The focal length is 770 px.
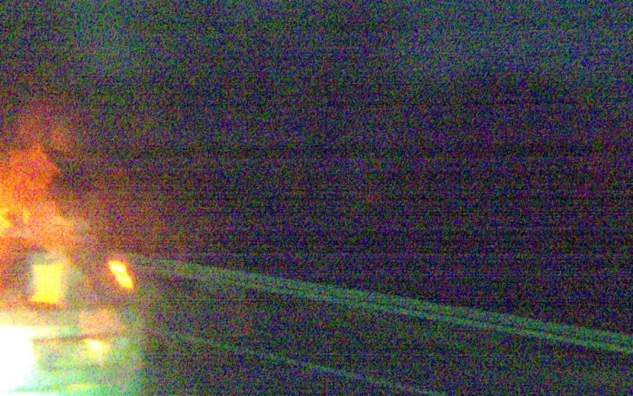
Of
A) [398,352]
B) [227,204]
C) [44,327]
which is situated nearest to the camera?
[44,327]

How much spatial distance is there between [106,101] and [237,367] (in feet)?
48.5

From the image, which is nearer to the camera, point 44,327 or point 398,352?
point 44,327

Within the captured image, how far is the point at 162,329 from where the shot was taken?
10.5ft

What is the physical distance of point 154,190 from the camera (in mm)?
23096

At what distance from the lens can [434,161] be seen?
1871cm

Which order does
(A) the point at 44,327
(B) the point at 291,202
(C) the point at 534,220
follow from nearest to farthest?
(A) the point at 44,327, (C) the point at 534,220, (B) the point at 291,202

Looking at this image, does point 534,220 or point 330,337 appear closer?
point 330,337

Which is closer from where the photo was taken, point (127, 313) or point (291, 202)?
point (127, 313)

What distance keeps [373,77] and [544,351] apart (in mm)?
8301

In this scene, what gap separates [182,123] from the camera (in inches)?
880

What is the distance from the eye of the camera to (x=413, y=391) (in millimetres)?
8738

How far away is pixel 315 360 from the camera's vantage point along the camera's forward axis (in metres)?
9.77

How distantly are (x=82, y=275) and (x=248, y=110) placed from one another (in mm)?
16164

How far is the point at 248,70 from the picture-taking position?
1971cm

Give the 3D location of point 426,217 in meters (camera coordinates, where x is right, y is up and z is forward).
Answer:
(2.49, -0.43, 18.22)

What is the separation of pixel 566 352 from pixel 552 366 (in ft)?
7.94

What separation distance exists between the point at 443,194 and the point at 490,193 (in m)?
1.34

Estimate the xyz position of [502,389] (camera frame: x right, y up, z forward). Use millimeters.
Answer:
(2321, -2339, 10010)

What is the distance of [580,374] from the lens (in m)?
12.1

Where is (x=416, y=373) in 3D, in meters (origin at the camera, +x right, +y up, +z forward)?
(1.25, -2.17, 10.00)

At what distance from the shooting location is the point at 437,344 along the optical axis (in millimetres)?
13460

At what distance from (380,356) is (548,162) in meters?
8.08
